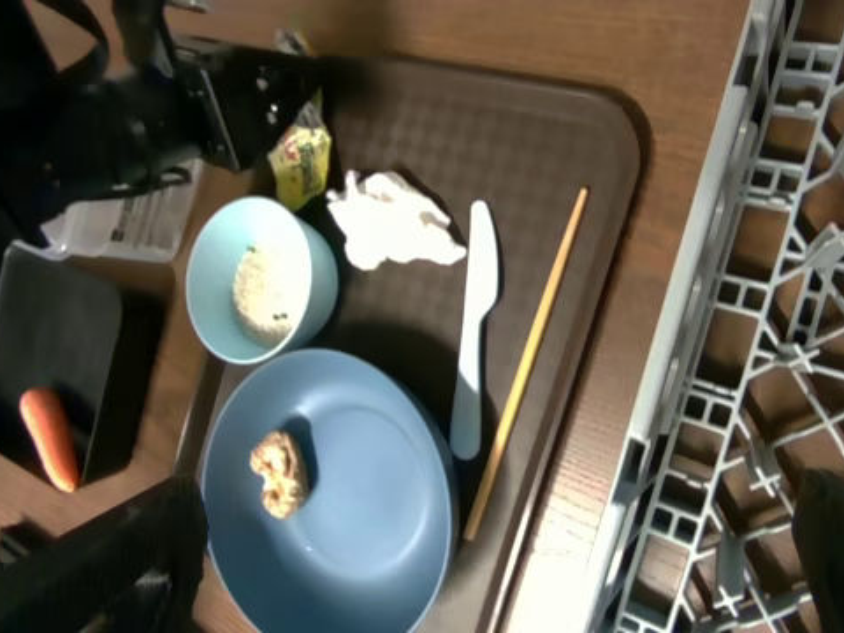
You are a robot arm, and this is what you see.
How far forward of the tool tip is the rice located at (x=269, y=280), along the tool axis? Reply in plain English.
Roughly 33.7 cm ahead of the tips.
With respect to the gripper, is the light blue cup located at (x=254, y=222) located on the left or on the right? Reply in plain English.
Hmm, left.
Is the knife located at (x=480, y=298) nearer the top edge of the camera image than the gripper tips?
Yes.
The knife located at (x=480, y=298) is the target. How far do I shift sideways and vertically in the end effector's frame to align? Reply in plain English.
To center the knife located at (x=480, y=298) on the tool axis, the gripper moves 1.8 cm left and 7.7 cm down.
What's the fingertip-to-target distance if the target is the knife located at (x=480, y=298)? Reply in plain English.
Roughly 28.9 cm.
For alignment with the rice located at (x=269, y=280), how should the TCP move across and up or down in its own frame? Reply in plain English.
To line the gripper up with the rice located at (x=269, y=280) in its own frame, it should move 18.3 cm left and 8.8 cm down.
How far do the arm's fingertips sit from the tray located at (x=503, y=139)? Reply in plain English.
Close to 33.0 cm.
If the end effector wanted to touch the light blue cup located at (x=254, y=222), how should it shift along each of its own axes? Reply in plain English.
Move the gripper 19.1 cm left, 4.4 cm down and 34.5 cm forward.
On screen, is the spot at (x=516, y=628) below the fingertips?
Yes.
